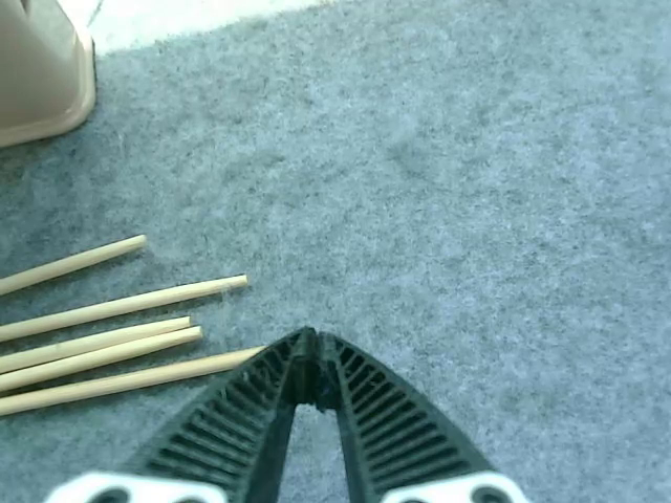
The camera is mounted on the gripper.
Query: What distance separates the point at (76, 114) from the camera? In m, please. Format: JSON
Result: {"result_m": 0.21}
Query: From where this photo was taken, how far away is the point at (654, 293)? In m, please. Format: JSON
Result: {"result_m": 0.17}
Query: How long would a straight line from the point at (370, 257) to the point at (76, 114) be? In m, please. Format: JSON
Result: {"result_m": 0.15}
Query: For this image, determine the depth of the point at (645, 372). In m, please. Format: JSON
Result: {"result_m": 0.16}
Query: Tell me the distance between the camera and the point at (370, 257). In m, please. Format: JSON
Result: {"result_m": 0.18}
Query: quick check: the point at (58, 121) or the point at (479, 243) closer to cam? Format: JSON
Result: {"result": "point at (479, 243)"}
